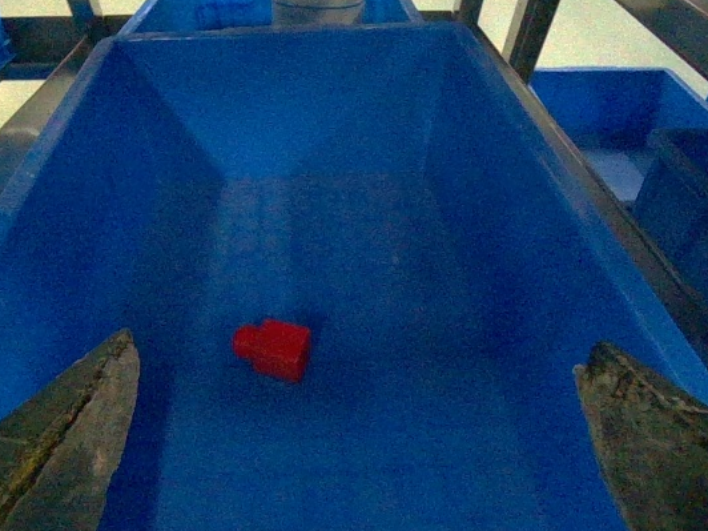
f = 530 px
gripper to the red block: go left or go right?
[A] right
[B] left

B

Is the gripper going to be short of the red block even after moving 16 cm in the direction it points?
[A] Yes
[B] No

A

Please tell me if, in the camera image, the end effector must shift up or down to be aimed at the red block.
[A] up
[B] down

B

